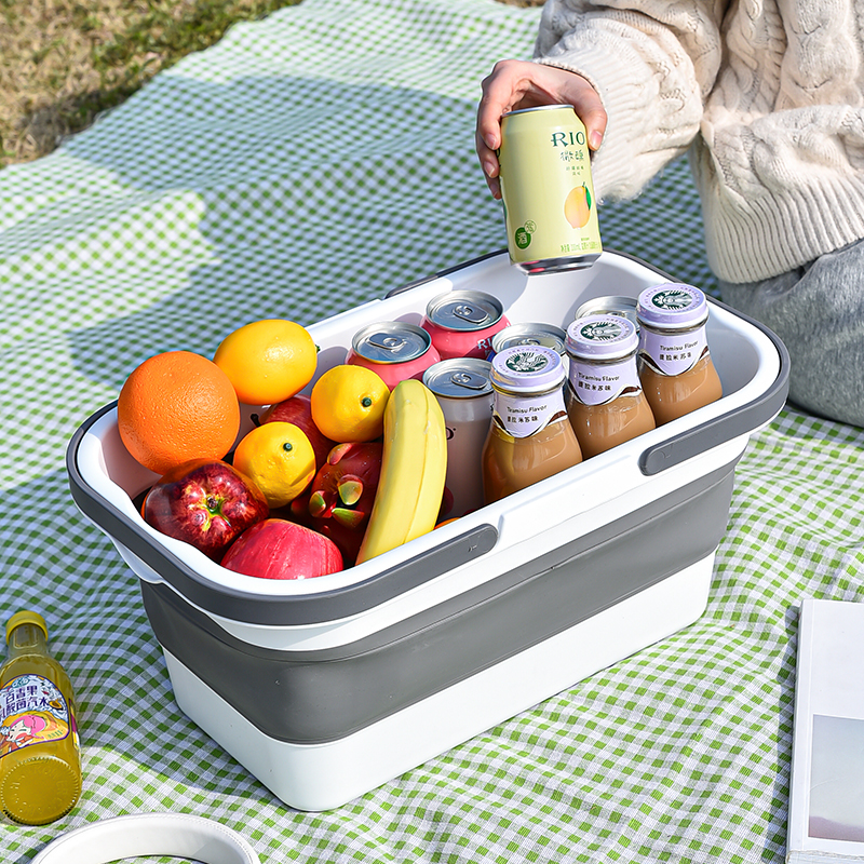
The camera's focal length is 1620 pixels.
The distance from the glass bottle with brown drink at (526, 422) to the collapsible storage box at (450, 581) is 4.6 in.
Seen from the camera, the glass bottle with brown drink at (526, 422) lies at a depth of 41.9 in.
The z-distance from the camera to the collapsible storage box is 40.9 in.
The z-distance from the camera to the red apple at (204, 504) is 41.6 in.
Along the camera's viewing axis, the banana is 41.2 in out.
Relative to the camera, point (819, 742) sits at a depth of 44.9 in.
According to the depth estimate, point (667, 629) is 49.2 in from the camera.
